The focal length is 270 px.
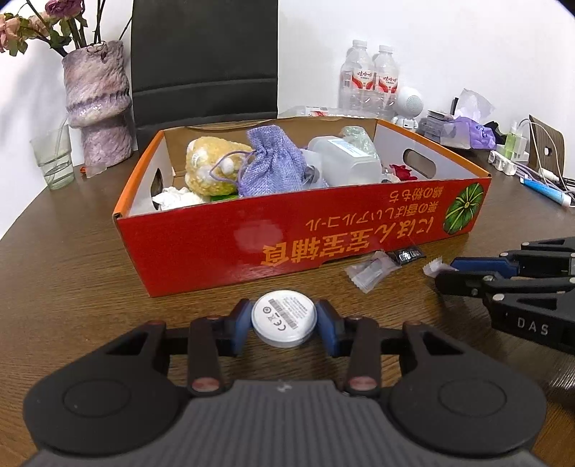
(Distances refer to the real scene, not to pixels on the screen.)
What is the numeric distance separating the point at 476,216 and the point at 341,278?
7.11 inches

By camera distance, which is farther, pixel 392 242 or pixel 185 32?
pixel 185 32

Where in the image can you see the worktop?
(72,280)

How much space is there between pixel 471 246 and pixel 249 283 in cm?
23.0

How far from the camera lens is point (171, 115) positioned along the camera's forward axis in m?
0.396

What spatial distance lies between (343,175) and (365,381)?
19.9cm

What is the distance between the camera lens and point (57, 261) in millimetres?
204

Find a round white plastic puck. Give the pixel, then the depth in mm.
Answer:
(284, 318), 157 mm

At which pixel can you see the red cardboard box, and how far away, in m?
[230, 244], 0.168 m

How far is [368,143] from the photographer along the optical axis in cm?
31.8

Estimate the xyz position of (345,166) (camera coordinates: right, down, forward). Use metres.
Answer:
(0.054, -0.066, 0.230)

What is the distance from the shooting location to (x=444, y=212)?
215 millimetres

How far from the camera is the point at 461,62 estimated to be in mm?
537

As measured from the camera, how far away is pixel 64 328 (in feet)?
0.476

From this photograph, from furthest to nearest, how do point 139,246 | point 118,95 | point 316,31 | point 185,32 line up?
1. point 316,31
2. point 118,95
3. point 185,32
4. point 139,246

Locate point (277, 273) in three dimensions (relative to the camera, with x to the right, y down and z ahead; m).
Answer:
(-0.006, 0.025, 0.199)

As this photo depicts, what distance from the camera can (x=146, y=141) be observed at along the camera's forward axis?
401 millimetres

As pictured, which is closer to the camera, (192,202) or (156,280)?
(156,280)

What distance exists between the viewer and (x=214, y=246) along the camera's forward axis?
16.5cm

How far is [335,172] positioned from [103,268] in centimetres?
23.0
